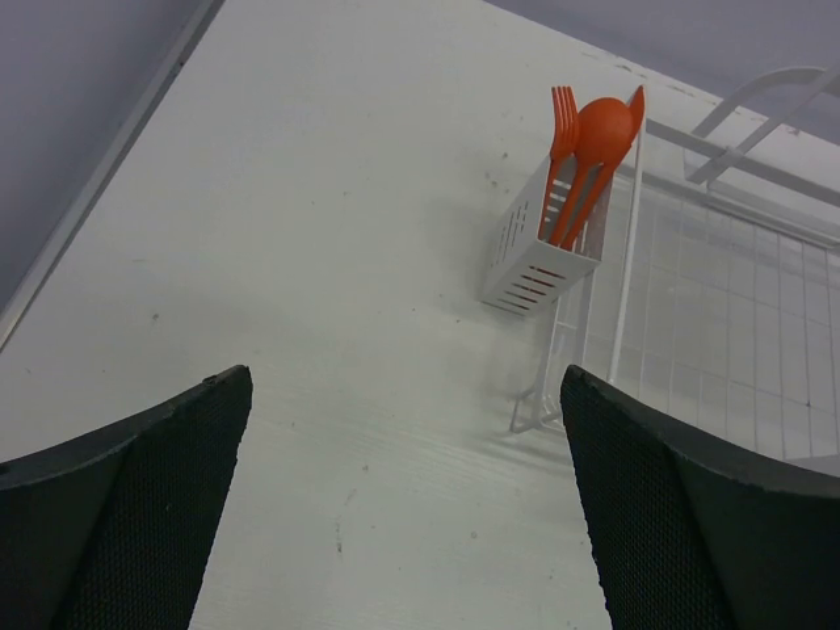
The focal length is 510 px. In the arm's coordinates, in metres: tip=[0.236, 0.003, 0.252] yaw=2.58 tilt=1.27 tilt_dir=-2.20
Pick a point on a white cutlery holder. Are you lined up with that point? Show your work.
White cutlery holder: pixel (529, 272)
Where the gripper would land if lowered straight down: (343, 488)
Error right in the image: about 0.118 m
Error up in the image: about 0.144 m
Image right, in the arm's axes = (cos(yaw), sin(yaw)) = (cos(2.58), sin(2.58)) = (-0.846, 0.533)
Image up, in the arm's axes = (-sin(yaw), cos(yaw)) = (-0.533, -0.846)
Move = error right * image right + error up * image up = 0.118 * (-0.846, 0.533) + 0.144 * (-0.533, -0.846) = (-0.177, -0.059) m
Target = tip + move = (0.236, 0.003) + (-0.177, -0.059) = (0.059, -0.056) m
Length of the move = sqrt((-0.177)^2 + (-0.059)^2) = 0.187 m
Lined up (within 0.02 m)? 0.187 >= 0.02, so no
